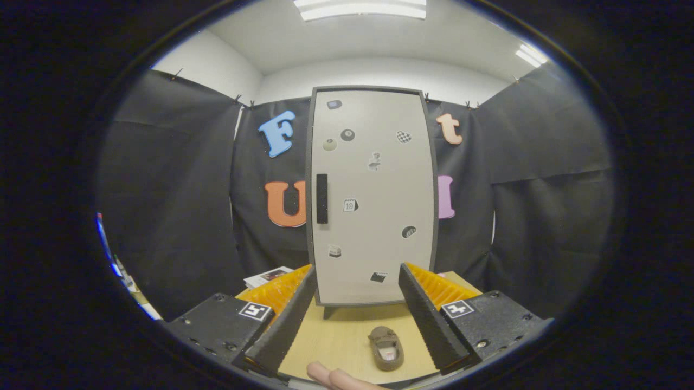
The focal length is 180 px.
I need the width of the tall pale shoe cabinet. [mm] About 360 mm, judging by the image.
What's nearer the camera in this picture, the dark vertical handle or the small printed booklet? It's the dark vertical handle.
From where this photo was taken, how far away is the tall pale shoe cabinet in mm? About 468 mm from the camera.
